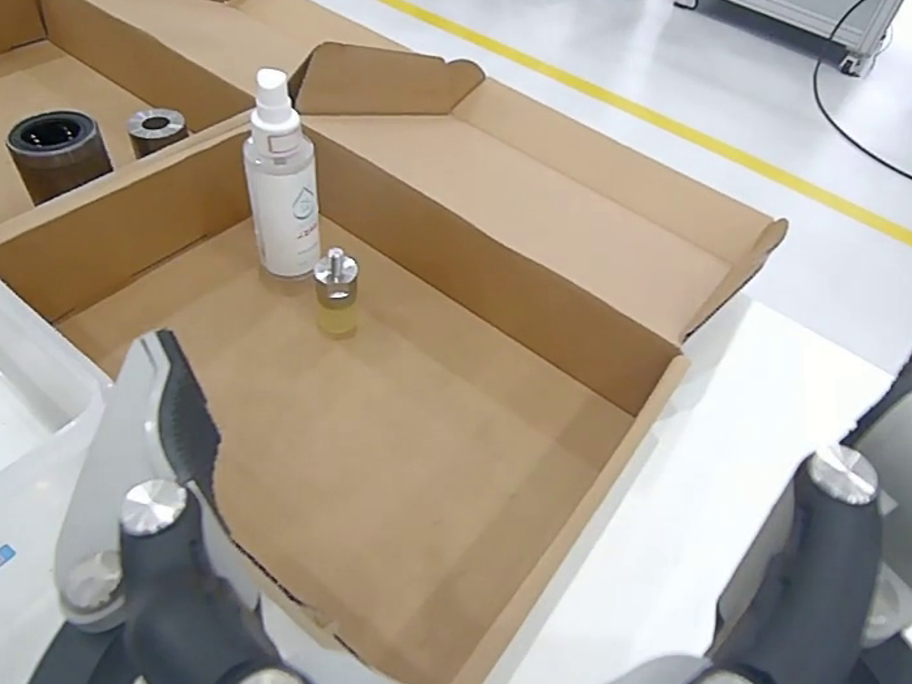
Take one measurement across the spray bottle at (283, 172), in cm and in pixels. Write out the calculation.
True span ~ 3.8 cm
Edge pixels: (247, 176), (314, 170)
Span in pixels = sqrt((314 - 247)**2 + (176 - 170)**2) = 67 px
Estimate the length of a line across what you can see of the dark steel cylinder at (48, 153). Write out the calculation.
True span ~ 5.1 cm
Edge pixels: (17, 168), (99, 131)
Span in pixels = sqrt((99 - 17)**2 + (168 - 131)**2) = 90 px
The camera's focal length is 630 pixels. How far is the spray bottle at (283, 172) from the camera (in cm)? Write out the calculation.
Depth = focal length * true span / span in pixels = 630 * 3.8 / 67 = 35.7 cm
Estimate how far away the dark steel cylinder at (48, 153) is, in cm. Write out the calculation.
Depth = focal length * true span / span in pixels = 630 * 5.1 / 90 = 35.7 cm
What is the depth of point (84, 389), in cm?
24.6
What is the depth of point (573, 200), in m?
0.510
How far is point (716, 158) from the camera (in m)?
1.898
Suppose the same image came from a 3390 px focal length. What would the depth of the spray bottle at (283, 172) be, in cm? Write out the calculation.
Depth = focal length * true span / span in pixels = 3390 * 3.8 / 67 = 192.3 cm
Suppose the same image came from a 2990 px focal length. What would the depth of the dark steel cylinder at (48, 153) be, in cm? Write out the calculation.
Depth = focal length * true span / span in pixels = 2990 * 5.1 / 90 = 169.4 cm
